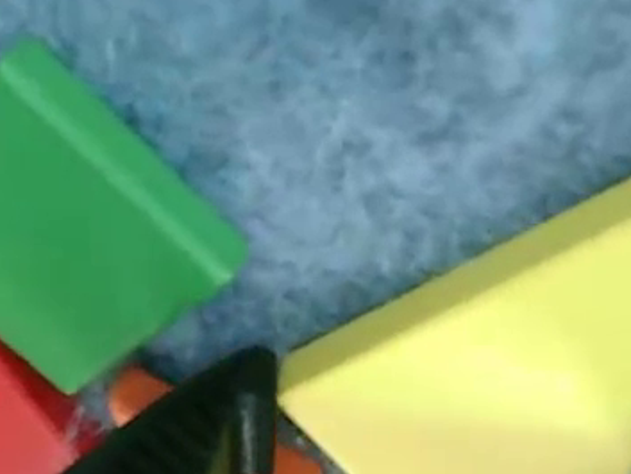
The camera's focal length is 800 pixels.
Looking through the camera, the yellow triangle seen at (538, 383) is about 10.0 centimetres away.
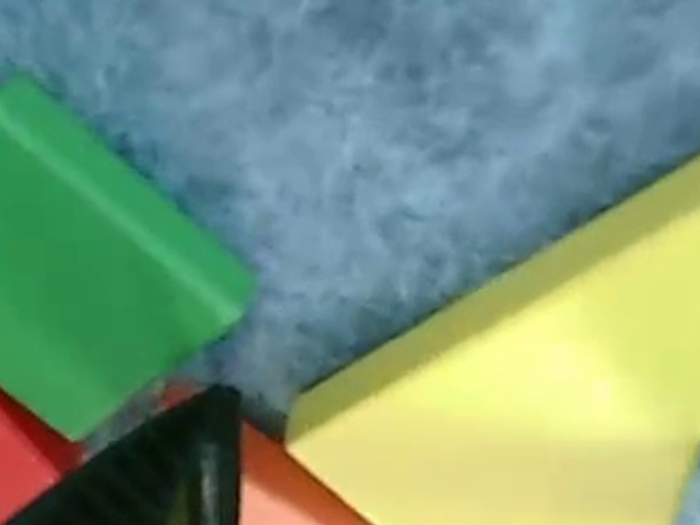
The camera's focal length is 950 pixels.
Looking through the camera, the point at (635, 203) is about 10.1 centimetres away.
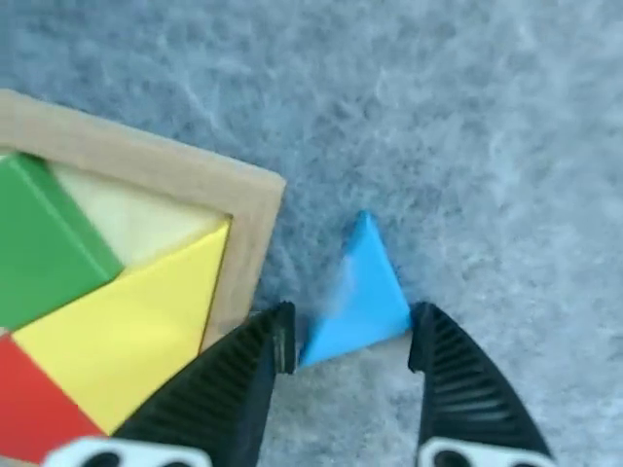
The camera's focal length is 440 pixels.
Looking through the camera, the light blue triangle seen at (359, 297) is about 11.7 centimetres away.
